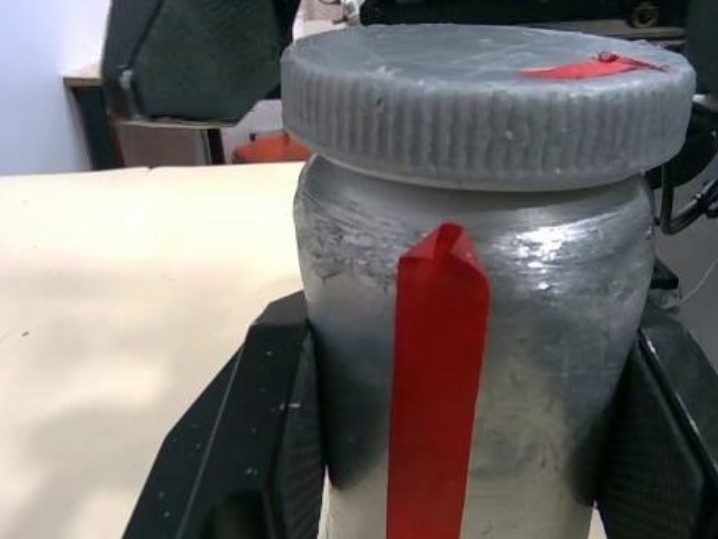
Prompt: Estimate how far from the lens the silvery jar at (x=534, y=344) is.
Response: 2.5 in

Prompt: What's farther from the viewpoint: pixel (x=410, y=497) or pixel (x=60, y=495)?
Response: pixel (x=60, y=495)

Prompt: Say the depth of pixel (x=673, y=91).
Response: 2.3 in

Prompt: Please report the distance between the lens and pixel (x=387, y=299).
Response: 2.6 in

